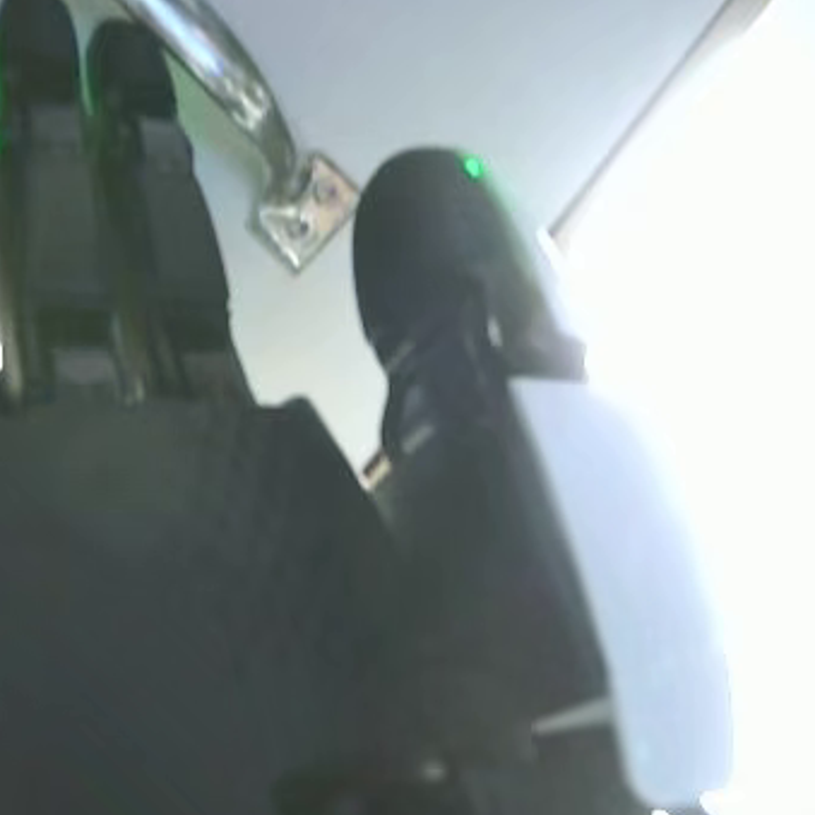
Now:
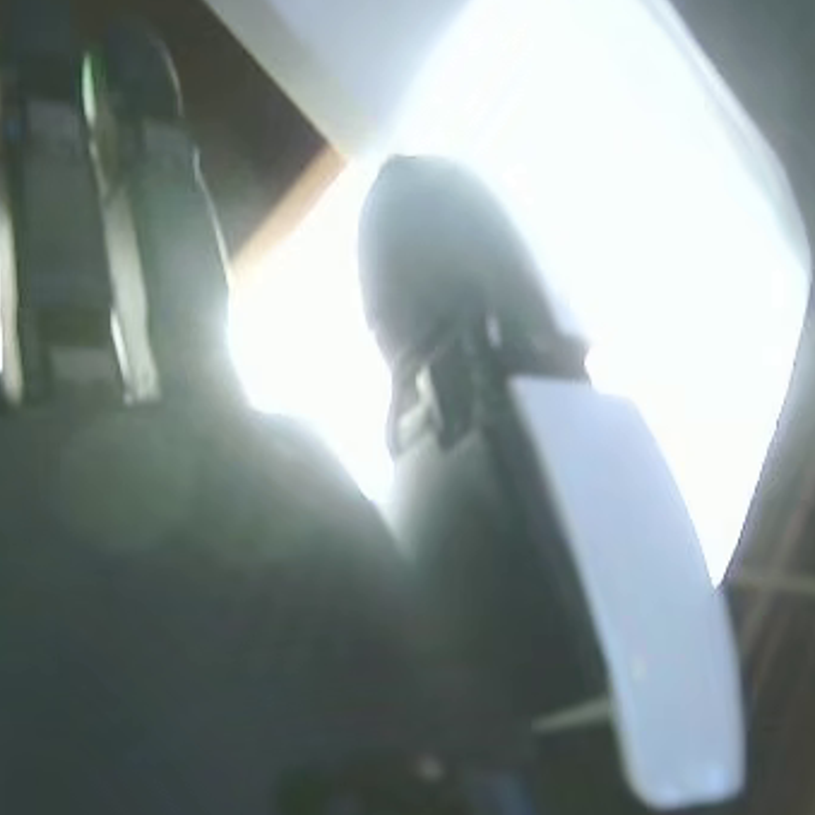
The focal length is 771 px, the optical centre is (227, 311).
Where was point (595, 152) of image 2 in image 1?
[799, 190]
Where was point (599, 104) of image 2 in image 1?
[811, 128]
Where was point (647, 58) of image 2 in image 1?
out of view
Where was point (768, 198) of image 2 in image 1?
out of view
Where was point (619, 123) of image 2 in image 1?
out of view
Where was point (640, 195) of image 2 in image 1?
out of view
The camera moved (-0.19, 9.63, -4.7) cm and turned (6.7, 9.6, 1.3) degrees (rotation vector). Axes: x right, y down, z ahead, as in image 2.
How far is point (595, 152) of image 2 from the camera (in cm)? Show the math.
In image 1: (799, 190)
Lens distortion: too large to triangulate
Depth by eye ≈ 58.3 cm
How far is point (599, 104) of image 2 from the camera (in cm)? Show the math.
In image 1: (811, 128)
Lens distortion: too large to triangulate
Depth by eye ≈ 59.3 cm
